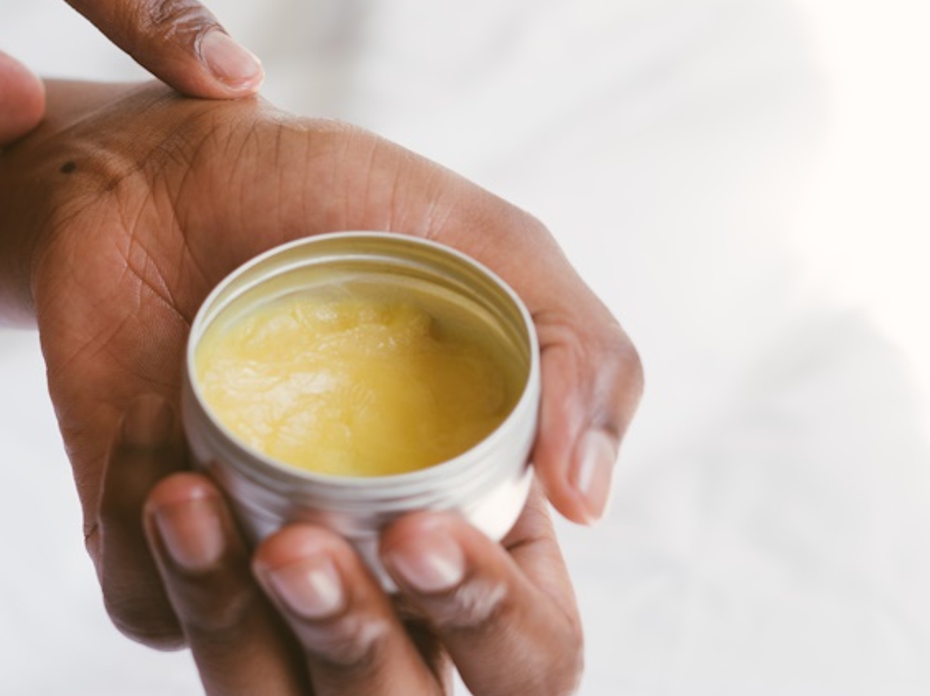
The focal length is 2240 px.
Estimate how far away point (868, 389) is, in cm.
61.1
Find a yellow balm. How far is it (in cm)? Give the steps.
Pixel: (353, 380)
Edge pixels: (198, 371), (511, 390)
Size in pixels = √((511 − 198)² + (390 − 371)²) = 314 px
Real size ≈ 6.0 cm
Distance = focal length × real size ÷ size in pixels = 2240 × 6.0 ÷ 314 = 42.8 cm
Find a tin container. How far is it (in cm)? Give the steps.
Pixel: (377, 496)
Edge pixels: (183, 407), (539, 380)
Size in pixels = √((539 − 183)² + (407 − 380)²) = 357 px
Real size ≈ 6.4 cm
Distance = focal length × real size ÷ size in pixels = 2240 × 6.4 ÷ 357 = 40.2 cm
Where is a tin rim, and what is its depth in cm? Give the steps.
Pixel: (366, 484)
Edge pixels: (185, 359), (540, 392)
Size in pixels = √((540 − 185)² + (392 − 359)²) = 357 px
Real size ≈ 6.1 cm
Distance = focal length × real size ÷ size in pixels = 2240 × 6.1 ÷ 357 = 38.3 cm
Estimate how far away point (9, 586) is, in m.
0.594
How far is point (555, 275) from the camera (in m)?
0.445
